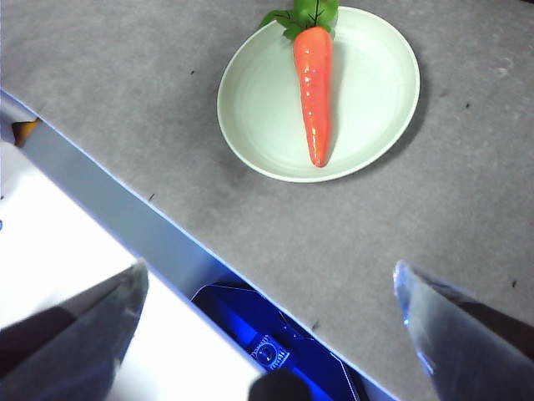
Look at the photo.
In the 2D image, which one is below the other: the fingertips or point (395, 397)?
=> Point (395, 397).
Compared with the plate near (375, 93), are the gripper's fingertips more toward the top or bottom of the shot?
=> Bottom.
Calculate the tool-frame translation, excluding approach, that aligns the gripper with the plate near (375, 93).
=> Right 10.3 centimeters / up 3.5 centimeters.
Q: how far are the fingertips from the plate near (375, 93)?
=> 29.6 centimeters.
